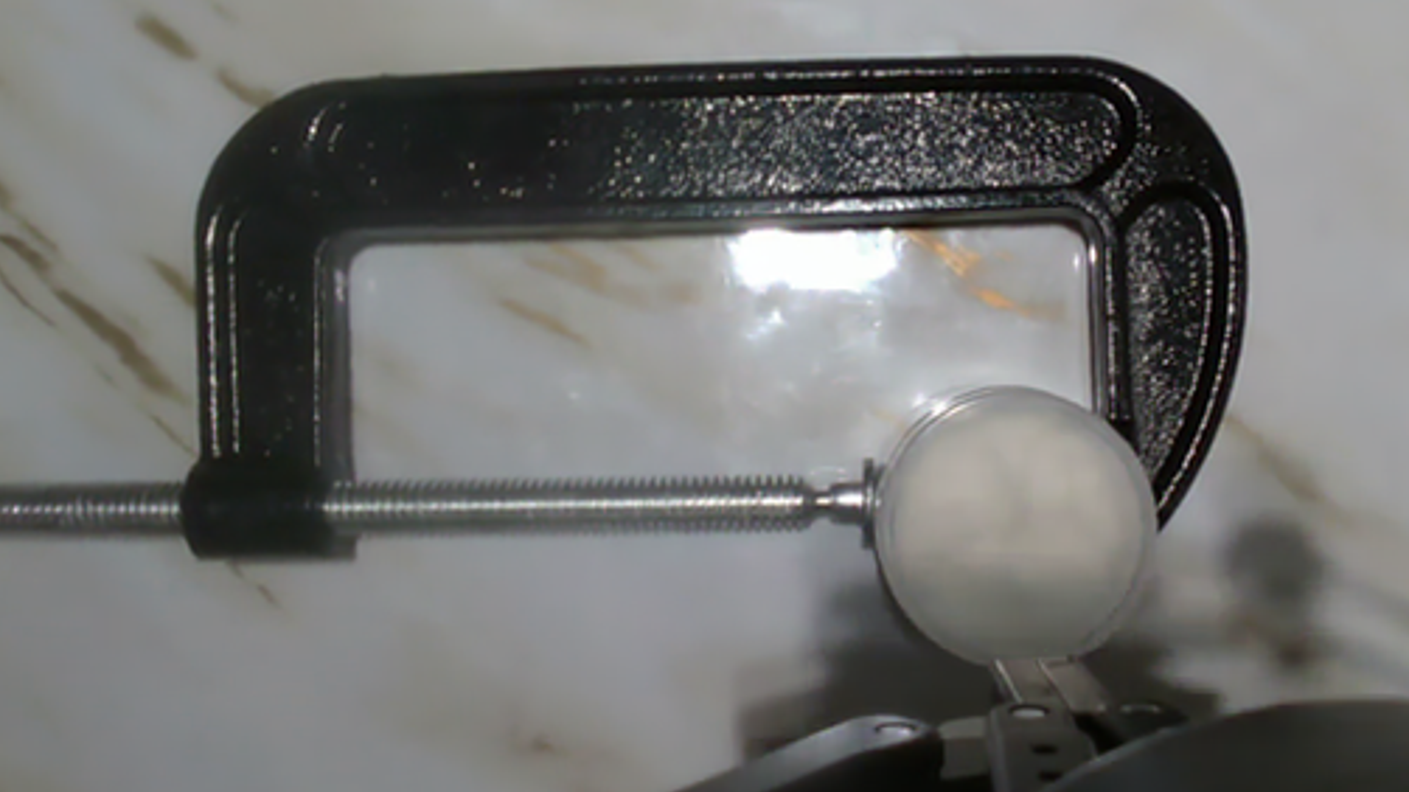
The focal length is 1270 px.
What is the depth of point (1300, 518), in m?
0.37
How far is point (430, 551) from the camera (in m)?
0.38
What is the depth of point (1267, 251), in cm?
37.3
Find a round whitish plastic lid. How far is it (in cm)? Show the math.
Pixel: (1017, 512)
Edge pixels: (948, 650), (1071, 404)
Size in pixels = sqrt((1071 - 948)**2 + (650 - 404)**2) = 275 px
Real size ~ 6.6 cm
Depth = focal length * real size / size in pixels = 1270 * 6.6 / 275 = 30.5 cm
